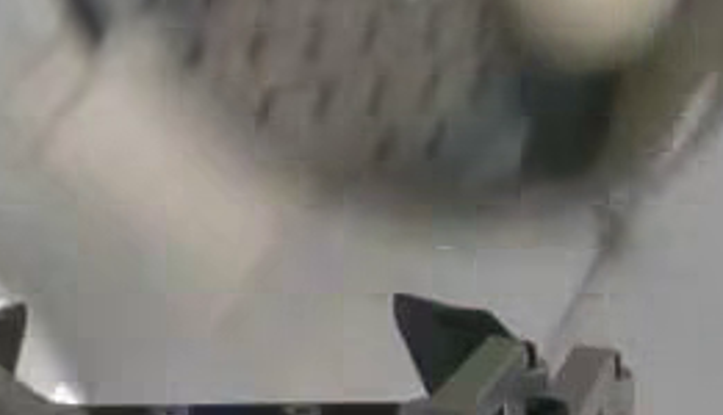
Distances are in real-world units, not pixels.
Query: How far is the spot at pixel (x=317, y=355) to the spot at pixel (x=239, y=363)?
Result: 47 millimetres
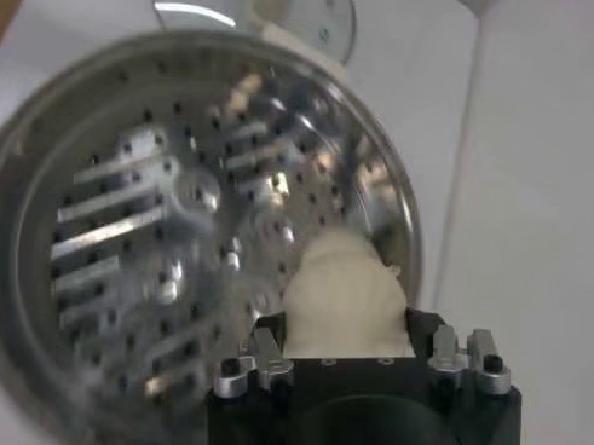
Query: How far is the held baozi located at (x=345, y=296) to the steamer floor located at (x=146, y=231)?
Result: 177 millimetres
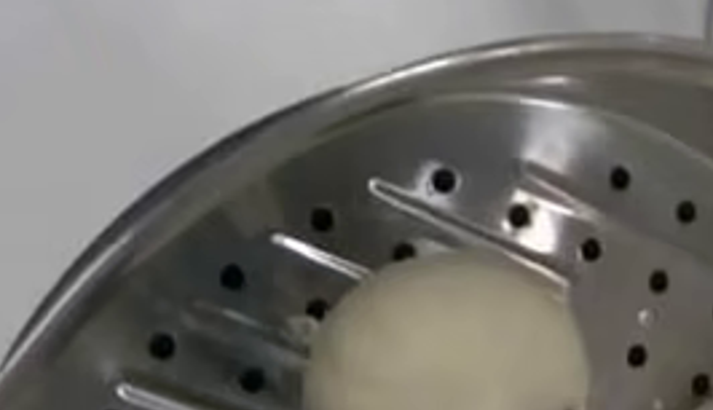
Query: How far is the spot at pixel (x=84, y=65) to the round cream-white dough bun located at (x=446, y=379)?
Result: 218 millimetres
